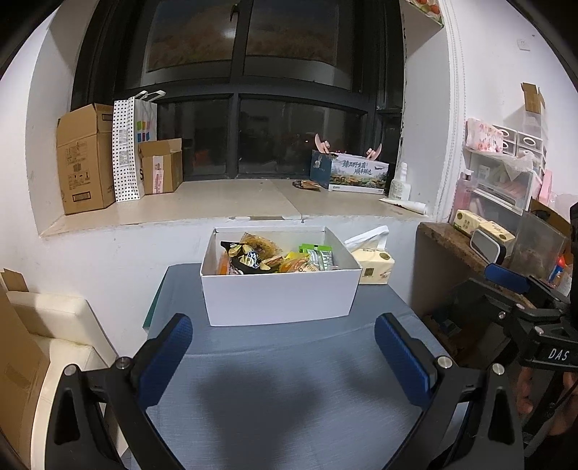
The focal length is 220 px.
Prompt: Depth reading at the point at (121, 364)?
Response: 6.3 cm

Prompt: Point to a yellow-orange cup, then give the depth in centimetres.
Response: no yellow-orange cup in view

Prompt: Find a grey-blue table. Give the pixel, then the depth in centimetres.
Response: (289, 380), 31.1 cm

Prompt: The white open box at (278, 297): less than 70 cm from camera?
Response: yes

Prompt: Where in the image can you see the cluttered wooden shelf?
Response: (452, 242)

